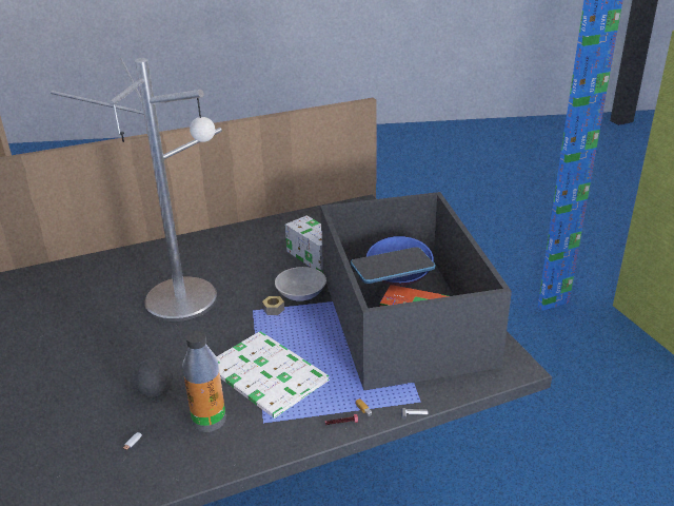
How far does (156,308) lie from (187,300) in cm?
6.4

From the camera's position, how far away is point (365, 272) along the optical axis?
138.3 cm

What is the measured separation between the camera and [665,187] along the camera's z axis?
7.592ft

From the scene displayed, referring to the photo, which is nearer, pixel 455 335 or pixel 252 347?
pixel 455 335

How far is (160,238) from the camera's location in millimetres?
1749

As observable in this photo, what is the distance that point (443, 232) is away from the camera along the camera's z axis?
1531mm

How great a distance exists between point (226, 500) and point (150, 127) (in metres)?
1.122

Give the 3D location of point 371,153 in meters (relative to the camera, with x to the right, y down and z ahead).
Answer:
(0.087, -0.253, 1.857)

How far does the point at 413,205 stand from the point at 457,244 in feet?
0.482

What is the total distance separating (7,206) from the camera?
1576 millimetres

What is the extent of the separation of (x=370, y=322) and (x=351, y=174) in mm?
729

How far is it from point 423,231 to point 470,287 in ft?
0.718

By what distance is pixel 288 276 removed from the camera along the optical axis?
1.561 meters

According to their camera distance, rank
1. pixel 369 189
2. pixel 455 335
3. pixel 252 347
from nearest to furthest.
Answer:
pixel 455 335
pixel 252 347
pixel 369 189

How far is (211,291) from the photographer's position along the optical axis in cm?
153.3

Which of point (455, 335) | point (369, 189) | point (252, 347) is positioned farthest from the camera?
point (369, 189)

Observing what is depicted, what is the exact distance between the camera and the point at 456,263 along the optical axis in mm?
1474

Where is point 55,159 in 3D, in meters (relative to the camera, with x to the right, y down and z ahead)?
(-0.595, -0.197, 1.566)

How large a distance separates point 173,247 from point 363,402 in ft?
1.629

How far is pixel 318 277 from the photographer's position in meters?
1.553

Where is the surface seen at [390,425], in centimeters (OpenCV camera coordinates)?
(8.8, 28.6, 121.3)
